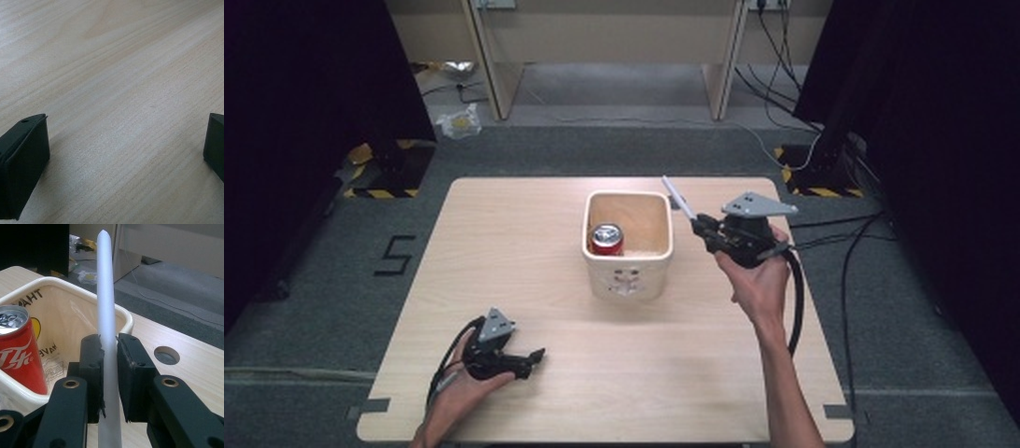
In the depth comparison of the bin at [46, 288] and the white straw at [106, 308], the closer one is the white straw.
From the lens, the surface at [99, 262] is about 5.5 in away.
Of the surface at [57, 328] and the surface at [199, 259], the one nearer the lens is the surface at [57, 328].
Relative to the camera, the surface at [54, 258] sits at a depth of 61.2 in.
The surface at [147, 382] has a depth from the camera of 3.0 in.
